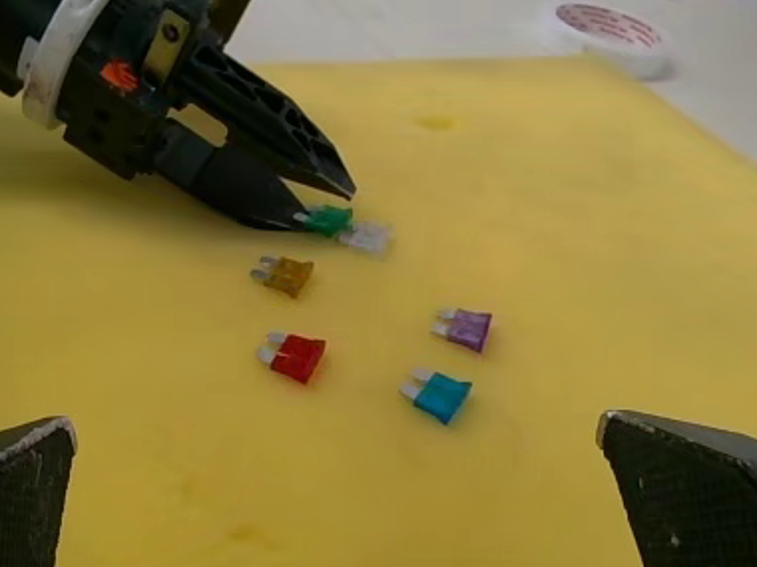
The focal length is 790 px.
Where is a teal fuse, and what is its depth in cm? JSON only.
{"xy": [439, 394], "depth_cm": 24.6}
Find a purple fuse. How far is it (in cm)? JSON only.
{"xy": [465, 329], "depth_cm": 27.5}
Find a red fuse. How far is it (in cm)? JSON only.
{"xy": [293, 355], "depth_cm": 25.0}
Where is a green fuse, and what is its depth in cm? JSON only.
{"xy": [323, 219], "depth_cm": 31.1}
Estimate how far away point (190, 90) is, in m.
0.279
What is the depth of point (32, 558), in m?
0.087
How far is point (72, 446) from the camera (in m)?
0.101
